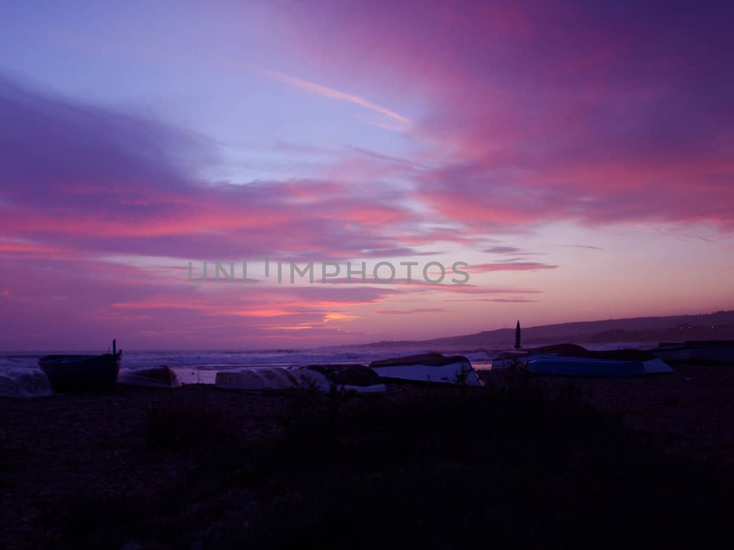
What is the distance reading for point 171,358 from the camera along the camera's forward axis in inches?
1948

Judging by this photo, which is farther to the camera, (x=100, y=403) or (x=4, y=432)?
(x=100, y=403)

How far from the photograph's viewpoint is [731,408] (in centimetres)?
1260

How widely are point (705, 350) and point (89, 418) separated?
2801cm

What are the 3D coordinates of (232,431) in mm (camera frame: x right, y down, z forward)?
(-2281, 2643, 9959)

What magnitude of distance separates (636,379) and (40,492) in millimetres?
20493

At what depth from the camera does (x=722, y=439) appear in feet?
28.1

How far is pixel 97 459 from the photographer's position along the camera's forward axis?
8.76m

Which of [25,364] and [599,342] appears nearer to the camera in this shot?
[25,364]

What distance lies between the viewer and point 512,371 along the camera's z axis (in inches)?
343

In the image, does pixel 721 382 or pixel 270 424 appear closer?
pixel 270 424

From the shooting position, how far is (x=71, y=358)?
24.0 m

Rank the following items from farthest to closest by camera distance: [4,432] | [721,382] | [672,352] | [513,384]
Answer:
1. [672,352]
2. [721,382]
3. [4,432]
4. [513,384]

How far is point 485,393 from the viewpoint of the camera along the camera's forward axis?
827cm

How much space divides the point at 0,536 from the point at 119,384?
16685mm

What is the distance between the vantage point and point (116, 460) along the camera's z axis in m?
8.62

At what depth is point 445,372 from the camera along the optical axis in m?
21.0

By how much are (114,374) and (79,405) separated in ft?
14.5

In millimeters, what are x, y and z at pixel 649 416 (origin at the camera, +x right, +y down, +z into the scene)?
(5276, 2665, 11625)

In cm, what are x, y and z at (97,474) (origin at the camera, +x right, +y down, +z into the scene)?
(-363, 269, 781)

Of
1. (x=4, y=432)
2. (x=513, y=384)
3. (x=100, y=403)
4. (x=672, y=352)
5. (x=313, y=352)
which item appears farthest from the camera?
(x=313, y=352)

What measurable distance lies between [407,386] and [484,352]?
31327 millimetres

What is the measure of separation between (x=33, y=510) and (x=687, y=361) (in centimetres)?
3030
